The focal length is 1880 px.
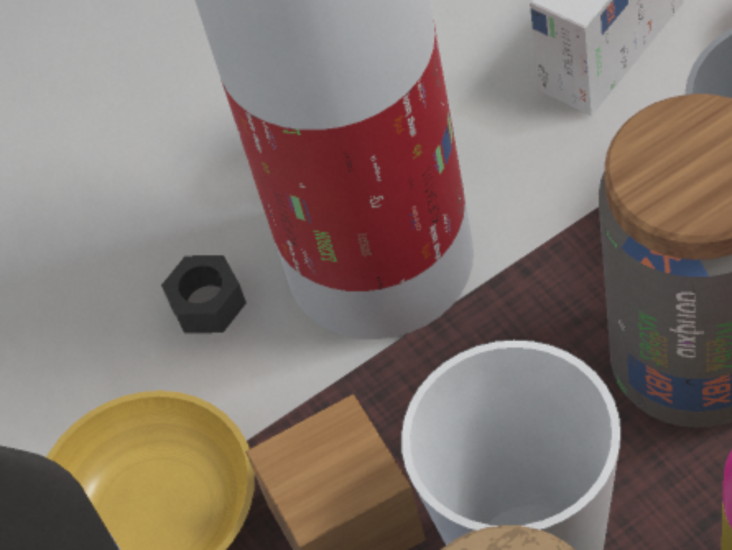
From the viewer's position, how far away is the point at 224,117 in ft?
3.09

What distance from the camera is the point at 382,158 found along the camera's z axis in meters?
0.75

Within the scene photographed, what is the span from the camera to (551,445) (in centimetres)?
75.3

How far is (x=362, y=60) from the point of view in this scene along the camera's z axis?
0.70 meters

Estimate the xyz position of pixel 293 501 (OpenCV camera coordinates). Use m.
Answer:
(-0.029, 0.091, 0.756)

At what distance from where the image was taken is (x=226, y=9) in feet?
2.23

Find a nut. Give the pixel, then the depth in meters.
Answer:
(196, 279), 0.879 meters

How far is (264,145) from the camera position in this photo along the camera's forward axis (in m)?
0.75

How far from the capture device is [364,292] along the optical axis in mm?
820

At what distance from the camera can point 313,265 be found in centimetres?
81.3
